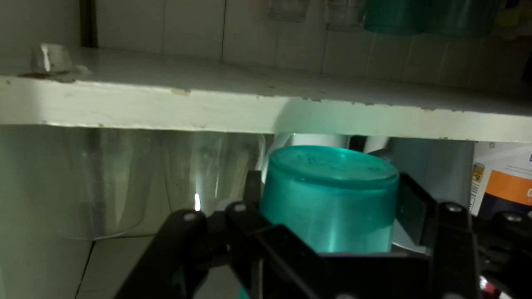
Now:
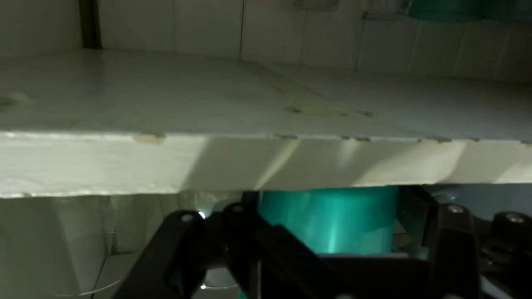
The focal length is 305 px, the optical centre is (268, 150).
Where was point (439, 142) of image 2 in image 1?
[366, 105]
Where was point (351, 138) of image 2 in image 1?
[308, 99]
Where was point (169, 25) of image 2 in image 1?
[159, 30]
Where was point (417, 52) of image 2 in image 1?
[372, 59]
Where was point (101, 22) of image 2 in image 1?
[97, 25]
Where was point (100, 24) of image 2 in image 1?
[97, 26]
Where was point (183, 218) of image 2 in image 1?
on the gripper
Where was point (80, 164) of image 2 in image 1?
[136, 106]
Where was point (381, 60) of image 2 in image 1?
[343, 66]
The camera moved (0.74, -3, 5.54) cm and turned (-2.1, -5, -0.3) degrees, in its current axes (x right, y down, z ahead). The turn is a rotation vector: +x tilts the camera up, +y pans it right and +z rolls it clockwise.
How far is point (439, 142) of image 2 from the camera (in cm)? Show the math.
In image 1: (366, 105)
Lens distortion: small
Corrected for the turn = (366, 105) rotated by (2.1, 5, 0.3) degrees = (397, 92)
Disparity in y = 92 - 142 = -50 px
Pixels from centre = 92 - 150 = -58 px
Depth = (focal length × move down - pixels from centre × move ahead) / disparity = (305 × (-3) - (-58) × 5.54) / (-50) = (-915 - (-321.32)) / (-50) = -593.68 / (-50) = 11.9 cm
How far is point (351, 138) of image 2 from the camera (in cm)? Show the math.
In image 1: (308, 99)
Lens distortion: small
Corrected for the turn = (308, 99) rotated by (2.1, 5, 0.3) degrees = (336, 87)
Disparity in y = 87 - 138 = -51 px
Pixels from centre = 87 - 150 = -63 px
Depth = (focal length × move down - pixels from centre × move ahead) / disparity = (305 × (-3) - (-63) × 5.54) / (-51) = (-915 - (-349.02)) / (-51) = -565.98 / (-51) = 11.1 cm
